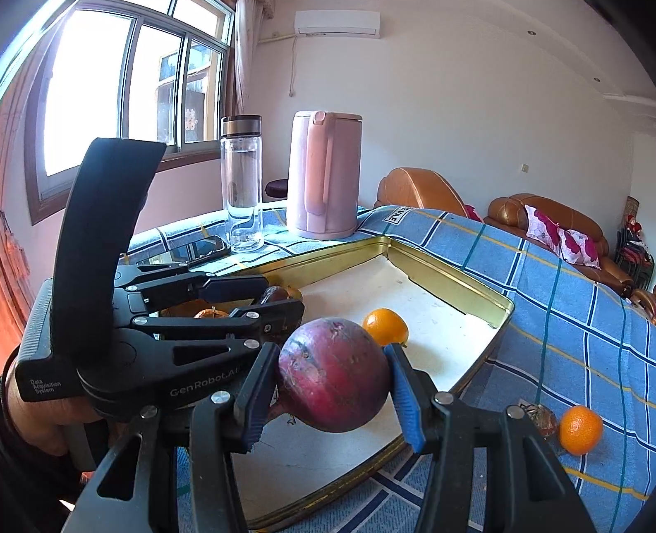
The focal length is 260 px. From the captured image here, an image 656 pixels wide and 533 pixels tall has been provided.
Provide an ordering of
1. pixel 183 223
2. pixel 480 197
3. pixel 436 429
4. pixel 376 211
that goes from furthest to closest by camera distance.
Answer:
pixel 480 197 → pixel 376 211 → pixel 183 223 → pixel 436 429

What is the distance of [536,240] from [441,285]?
7.152 ft

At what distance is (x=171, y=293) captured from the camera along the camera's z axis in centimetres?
14.3

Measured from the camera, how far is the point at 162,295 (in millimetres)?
137

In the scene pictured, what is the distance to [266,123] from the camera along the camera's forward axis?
7.243 feet

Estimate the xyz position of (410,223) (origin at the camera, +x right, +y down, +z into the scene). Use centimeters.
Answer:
(14.7, -7.7, 43.1)

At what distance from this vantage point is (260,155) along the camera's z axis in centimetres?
35.6

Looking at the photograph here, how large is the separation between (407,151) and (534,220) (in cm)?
138.8

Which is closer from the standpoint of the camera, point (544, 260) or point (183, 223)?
point (544, 260)

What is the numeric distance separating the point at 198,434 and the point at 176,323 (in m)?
0.062

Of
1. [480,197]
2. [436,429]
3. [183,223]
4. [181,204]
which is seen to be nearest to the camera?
[436,429]

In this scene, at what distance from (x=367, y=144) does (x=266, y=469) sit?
2520mm

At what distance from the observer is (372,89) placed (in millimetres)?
1960

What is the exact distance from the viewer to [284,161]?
7.812 ft

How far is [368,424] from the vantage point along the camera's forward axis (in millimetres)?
145

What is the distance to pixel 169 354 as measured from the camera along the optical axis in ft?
0.269

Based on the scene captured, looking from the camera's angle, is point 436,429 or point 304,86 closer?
point 436,429

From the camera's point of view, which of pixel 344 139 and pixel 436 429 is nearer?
pixel 436 429

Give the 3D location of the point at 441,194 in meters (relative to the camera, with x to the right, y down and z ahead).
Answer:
(0.595, -0.390, 1.214)

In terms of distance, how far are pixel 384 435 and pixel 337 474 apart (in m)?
0.042

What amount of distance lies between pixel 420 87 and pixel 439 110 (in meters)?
0.284

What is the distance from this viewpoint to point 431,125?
2.041 meters

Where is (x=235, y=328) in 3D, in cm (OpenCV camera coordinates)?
(-4.6, 3.1, 11.8)
